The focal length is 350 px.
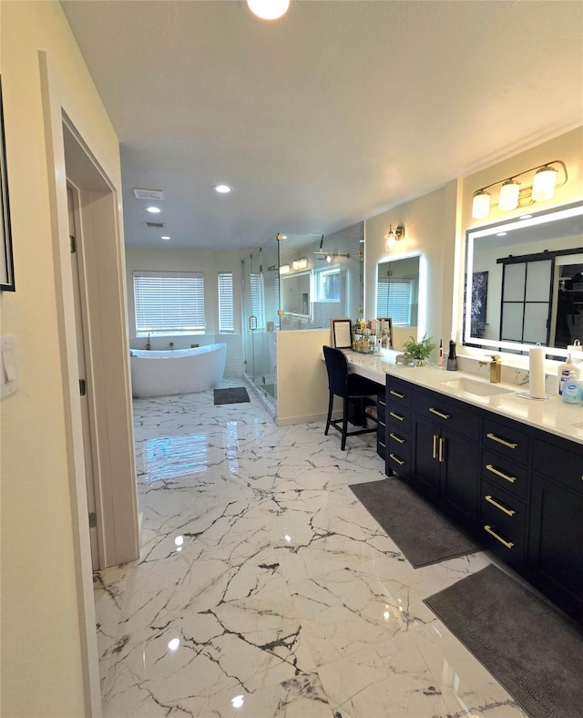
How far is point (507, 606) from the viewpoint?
5.47 ft

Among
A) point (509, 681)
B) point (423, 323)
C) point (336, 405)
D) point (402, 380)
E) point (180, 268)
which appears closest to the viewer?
point (509, 681)

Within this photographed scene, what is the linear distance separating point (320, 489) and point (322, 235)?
358cm

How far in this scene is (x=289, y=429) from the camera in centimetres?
406

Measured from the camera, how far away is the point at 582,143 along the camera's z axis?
1.93 m

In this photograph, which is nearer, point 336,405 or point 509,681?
point 509,681

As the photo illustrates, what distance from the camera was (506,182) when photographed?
2293 millimetres

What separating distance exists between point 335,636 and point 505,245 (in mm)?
2555

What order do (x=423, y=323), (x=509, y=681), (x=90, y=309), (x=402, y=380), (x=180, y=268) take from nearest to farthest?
(x=509, y=681), (x=90, y=309), (x=402, y=380), (x=423, y=323), (x=180, y=268)

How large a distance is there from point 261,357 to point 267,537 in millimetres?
3329

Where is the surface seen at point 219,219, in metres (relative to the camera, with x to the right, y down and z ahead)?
(-0.82, -1.61, 4.04)

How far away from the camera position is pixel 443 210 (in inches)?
117

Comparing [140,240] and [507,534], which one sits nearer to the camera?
[507,534]

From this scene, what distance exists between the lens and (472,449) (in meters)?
2.03

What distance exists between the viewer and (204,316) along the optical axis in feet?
21.6

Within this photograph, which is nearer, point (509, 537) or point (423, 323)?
point (509, 537)

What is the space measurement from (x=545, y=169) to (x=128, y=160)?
2617mm

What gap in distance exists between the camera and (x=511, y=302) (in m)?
2.43

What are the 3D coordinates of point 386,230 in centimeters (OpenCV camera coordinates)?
(102, -137, 376)

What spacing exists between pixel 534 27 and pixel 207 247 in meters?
5.34

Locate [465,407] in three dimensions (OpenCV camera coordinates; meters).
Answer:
(1.02, 0.29, 2.07)

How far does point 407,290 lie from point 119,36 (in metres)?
2.89

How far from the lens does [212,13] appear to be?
1.21 m
